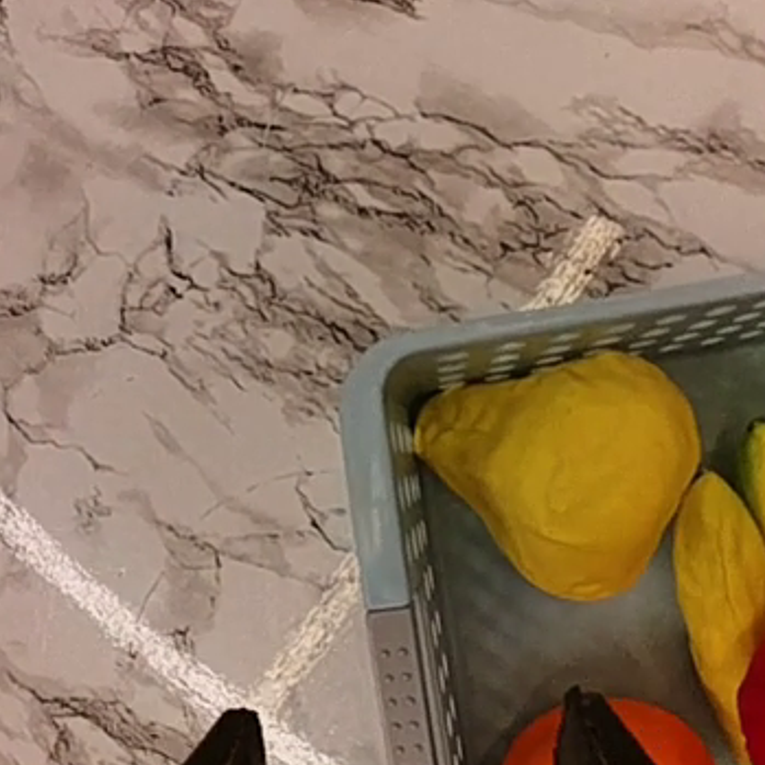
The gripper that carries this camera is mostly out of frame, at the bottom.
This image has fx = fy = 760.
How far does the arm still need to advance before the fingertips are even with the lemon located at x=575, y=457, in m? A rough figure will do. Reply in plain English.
Projected onto the approach axis, the distance from the fingertips to the lemon located at x=575, y=457 comes to 0.10 m.
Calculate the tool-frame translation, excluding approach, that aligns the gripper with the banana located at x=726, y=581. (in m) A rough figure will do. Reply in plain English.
The sideways and vertical offset from the gripper's axis to the banana located at x=726, y=581 is 0.10 m right and 0.07 m down.
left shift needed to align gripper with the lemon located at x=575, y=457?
nope
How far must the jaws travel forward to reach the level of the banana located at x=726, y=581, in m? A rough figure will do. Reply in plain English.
In the gripper's forward direction, the gap from the tips to the banana located at x=726, y=581 measures 0.10 m.
